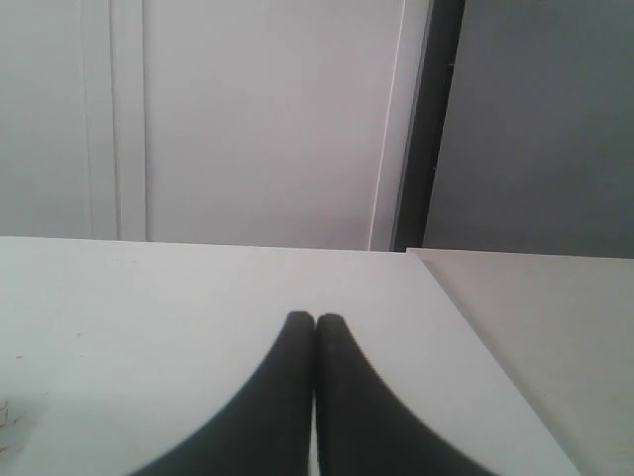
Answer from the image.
Q1. Please report the distance between the lens and the spot at [119, 332].
A1. 53.2 centimeters

Q2. Need depth of the spot at [199, 289] from the camera.
A2. 63.9 centimeters

Q3. The spot at [497, 177] or the spot at [389, 421]: which one is nearer the camera?
A3. The spot at [389, 421]

